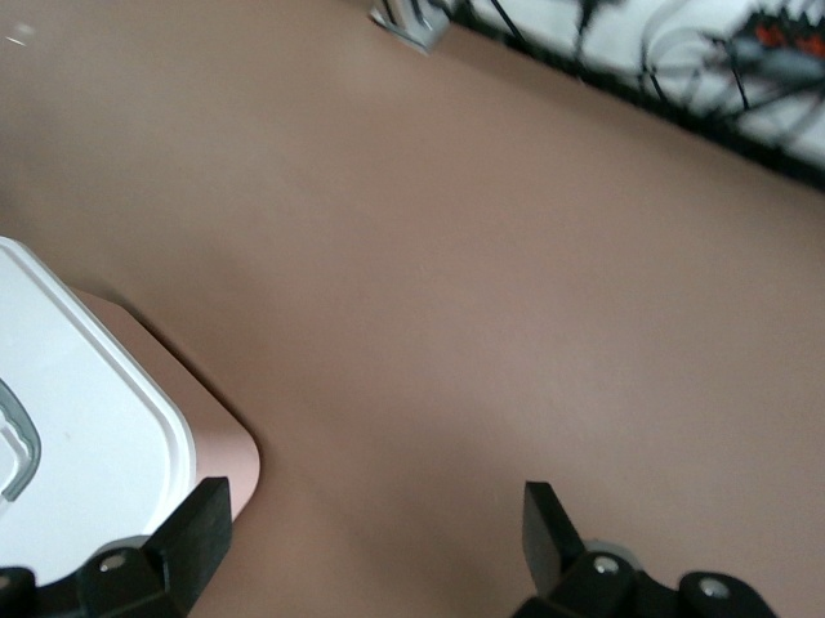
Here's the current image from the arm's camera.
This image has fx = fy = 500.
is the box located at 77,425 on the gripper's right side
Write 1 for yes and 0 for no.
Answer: 0
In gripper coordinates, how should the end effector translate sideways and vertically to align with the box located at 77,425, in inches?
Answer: 8.8 in left, then 1.6 in down
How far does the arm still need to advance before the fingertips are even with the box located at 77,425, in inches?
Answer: about 7.1 in
